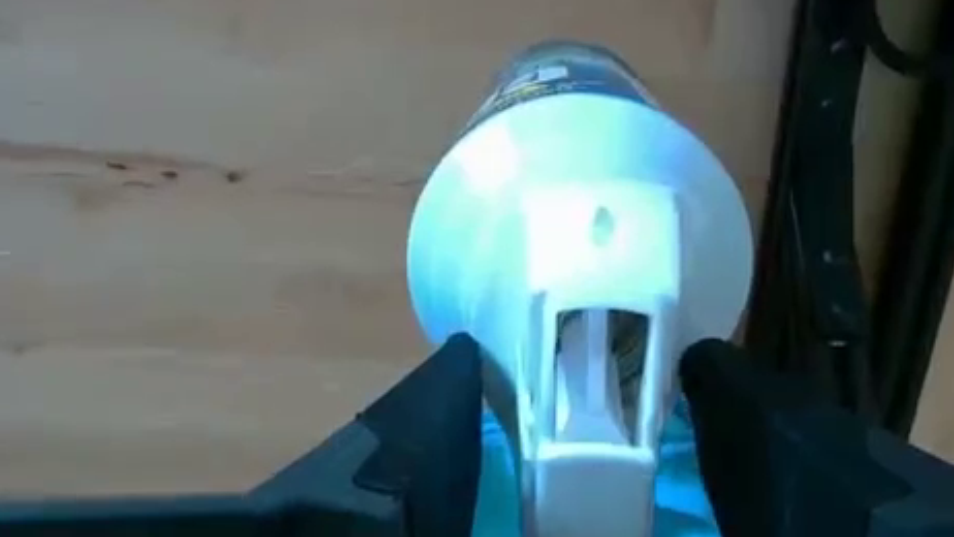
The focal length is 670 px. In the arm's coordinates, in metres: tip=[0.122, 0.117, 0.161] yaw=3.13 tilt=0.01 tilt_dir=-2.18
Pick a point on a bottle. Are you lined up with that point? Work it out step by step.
Bottle: at (577, 253)
Spot straight below the gripper: (604, 367)
Gap right in the image ≈ -0.006 m
Gap up in the image ≈ 0.026 m
Image right, in the arm's axes = (cos(yaw), sin(yaw)) = (cos(3.13), sin(3.13)) = (-1.000, 0.012)
Image up, in the arm's axes = (-sin(yaw), cos(yaw)) = (-0.012, -1.000)
Move = gap right × image right + gap up × image up = -0.006 × (-1.000, 0.012) + 0.026 × (-0.012, -1.000) = (0.006, -0.026) m
New position = tip + move = (0.122, 0.117) + (0.006, -0.026) = (0.128, 0.091) m
Distance to move = √(0.006² + (-0.026)²) = 0.027 m
Lined up (within 0.02 m)? 0.027 ≥ 0.02, so no
